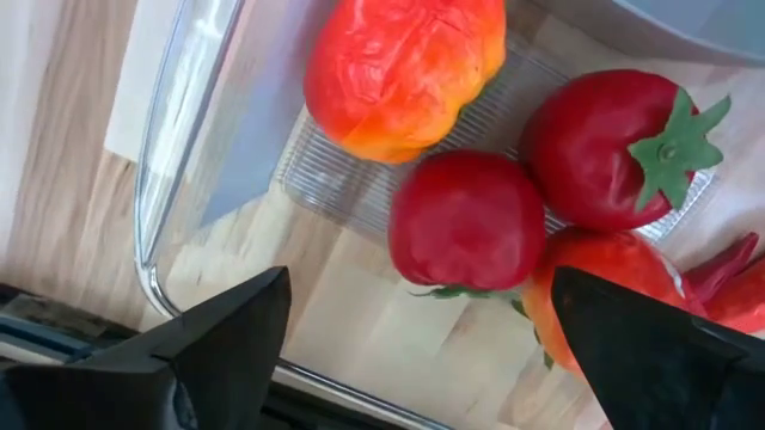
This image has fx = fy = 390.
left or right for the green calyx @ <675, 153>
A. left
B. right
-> B. right
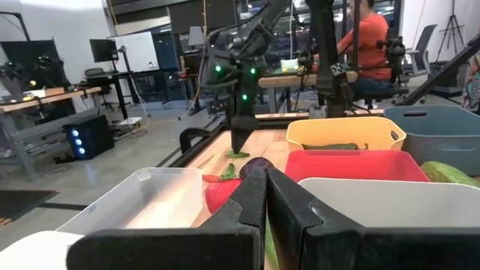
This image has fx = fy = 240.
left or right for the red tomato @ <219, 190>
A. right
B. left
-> B. left
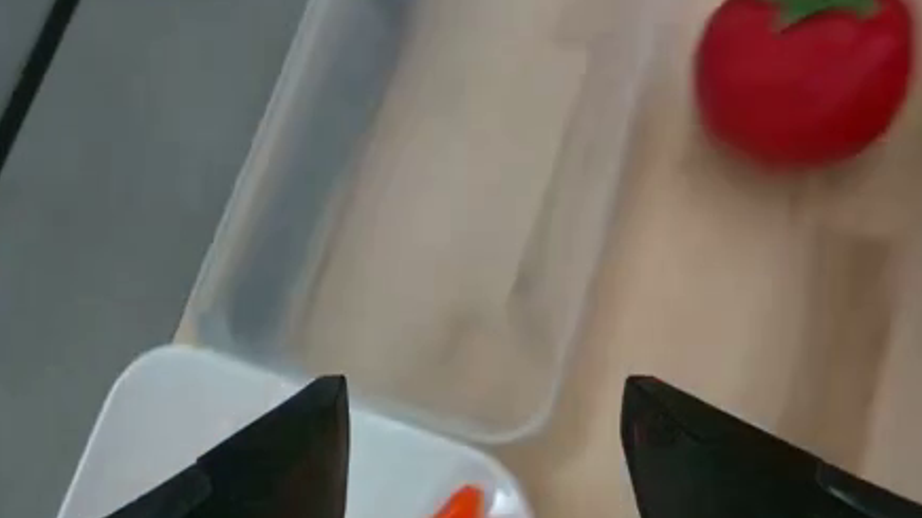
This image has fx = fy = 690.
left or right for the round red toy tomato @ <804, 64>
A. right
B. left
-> A. right
